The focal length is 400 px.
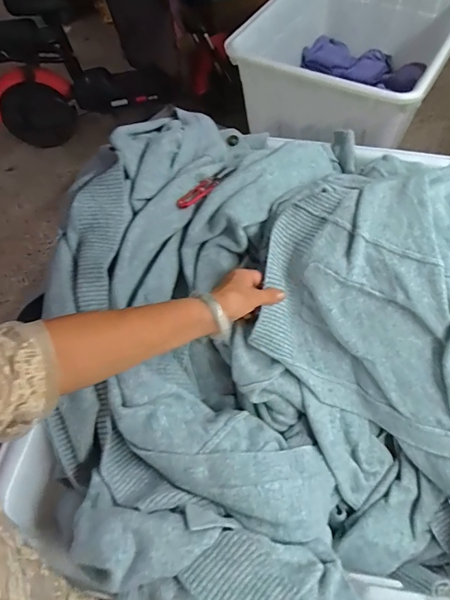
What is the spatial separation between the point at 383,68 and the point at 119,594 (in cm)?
221.7

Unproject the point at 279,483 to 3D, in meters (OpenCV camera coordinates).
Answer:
(0.066, 0.213, 0.495)

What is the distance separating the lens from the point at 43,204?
1.801 meters

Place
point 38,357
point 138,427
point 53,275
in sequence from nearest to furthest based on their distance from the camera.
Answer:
point 38,357 → point 138,427 → point 53,275

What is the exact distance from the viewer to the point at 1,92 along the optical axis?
1772mm

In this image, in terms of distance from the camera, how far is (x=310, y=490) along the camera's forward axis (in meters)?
0.511

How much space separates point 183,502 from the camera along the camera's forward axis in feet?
1.601

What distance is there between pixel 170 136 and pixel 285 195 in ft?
0.716

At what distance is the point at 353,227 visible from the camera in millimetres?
544

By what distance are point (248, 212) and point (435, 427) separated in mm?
412

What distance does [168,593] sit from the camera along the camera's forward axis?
437mm

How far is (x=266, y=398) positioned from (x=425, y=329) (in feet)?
0.810

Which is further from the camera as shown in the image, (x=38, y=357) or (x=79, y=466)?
(x=79, y=466)

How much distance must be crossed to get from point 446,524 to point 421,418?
17.4cm

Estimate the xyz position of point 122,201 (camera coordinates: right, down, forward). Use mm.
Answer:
(-152, -150, 590)

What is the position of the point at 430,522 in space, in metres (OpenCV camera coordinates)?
(0.304, 0.323, 0.605)

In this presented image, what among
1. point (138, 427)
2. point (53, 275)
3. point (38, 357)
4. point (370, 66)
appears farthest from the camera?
point (370, 66)

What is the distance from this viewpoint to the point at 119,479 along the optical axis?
0.508 m

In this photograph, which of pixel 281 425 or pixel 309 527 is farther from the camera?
pixel 281 425

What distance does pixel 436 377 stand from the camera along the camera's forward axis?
0.558m

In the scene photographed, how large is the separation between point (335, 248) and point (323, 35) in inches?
70.66

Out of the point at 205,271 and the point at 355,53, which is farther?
the point at 355,53

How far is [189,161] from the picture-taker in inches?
25.27
